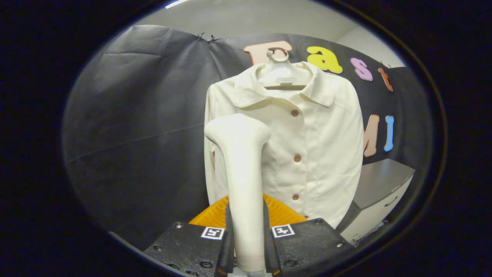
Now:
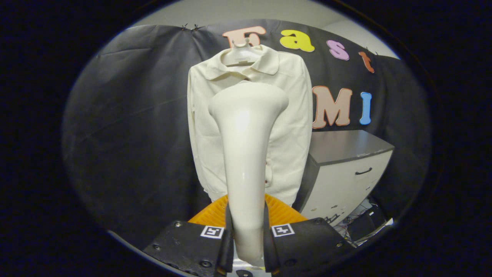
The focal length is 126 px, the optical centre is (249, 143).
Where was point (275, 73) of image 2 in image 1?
[330, 105]
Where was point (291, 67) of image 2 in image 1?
[346, 97]
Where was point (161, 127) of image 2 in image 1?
[169, 162]
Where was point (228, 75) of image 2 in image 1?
[267, 103]
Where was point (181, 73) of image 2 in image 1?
[196, 93]
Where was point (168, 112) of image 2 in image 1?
[179, 143]
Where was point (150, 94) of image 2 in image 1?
[155, 118]
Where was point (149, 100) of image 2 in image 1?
[153, 126]
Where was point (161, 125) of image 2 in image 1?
[169, 160]
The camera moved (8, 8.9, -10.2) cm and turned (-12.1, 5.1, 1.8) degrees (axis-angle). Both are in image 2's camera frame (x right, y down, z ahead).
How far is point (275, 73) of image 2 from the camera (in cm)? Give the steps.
Match in image 1: (330, 105)
Lens distortion: too large to triangulate
Depth ≈ 31.5 cm
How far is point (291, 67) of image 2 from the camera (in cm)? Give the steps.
Match in image 1: (346, 97)
Lens distortion: too large to triangulate
Depth ≈ 30.8 cm
